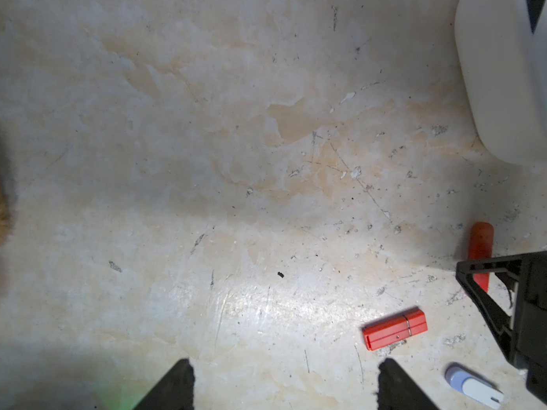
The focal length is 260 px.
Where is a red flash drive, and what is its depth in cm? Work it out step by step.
Position in the image: (398, 327)
Edges: (364, 339), (425, 318)
Span in pixels = sqrt((425 - 364)^2 + (339 - 318)^2) = 65 px
Physical span ≈ 5.5 cm
Depth = focal length * physical span / span in pixels = 260 * 5.5 / 65 = 22.0 cm
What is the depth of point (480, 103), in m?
0.208
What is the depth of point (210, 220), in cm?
20.4
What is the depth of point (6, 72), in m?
0.179
